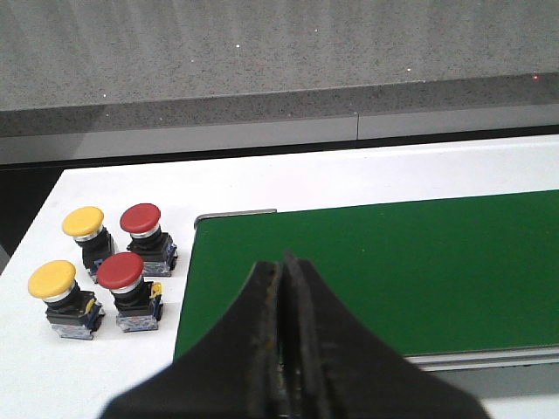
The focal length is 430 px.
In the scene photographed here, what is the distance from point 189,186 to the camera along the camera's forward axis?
0.56 meters

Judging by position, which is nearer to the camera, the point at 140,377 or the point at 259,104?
the point at 140,377

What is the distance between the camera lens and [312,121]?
0.56 metres

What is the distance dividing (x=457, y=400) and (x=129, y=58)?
0.69m

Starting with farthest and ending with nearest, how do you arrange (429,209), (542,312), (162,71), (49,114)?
(162,71)
(49,114)
(429,209)
(542,312)

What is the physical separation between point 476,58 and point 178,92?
384 millimetres

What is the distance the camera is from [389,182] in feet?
1.74

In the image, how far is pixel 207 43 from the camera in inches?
26.40

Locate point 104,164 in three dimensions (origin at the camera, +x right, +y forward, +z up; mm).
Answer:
(-252, 618, 37)

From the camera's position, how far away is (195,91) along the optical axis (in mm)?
549

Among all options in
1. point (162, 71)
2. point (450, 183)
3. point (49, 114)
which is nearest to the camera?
point (450, 183)

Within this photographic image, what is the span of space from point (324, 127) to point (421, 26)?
0.23 metres

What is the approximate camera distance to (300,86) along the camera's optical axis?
0.54 m

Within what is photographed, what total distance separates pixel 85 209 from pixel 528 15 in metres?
0.67

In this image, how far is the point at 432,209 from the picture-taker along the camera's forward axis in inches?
15.38

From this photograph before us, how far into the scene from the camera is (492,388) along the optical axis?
334 millimetres

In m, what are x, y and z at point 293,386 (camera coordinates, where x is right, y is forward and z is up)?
(0.003, 0.091, -0.042)

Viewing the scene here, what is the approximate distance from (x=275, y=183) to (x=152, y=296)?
0.22m

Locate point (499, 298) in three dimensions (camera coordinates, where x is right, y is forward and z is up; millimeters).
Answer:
(160, 316, -79)

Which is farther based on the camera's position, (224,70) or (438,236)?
(224,70)

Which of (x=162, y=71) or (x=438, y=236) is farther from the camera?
(x=162, y=71)

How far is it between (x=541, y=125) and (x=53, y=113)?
0.64 metres

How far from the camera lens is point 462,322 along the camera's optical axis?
0.996 ft
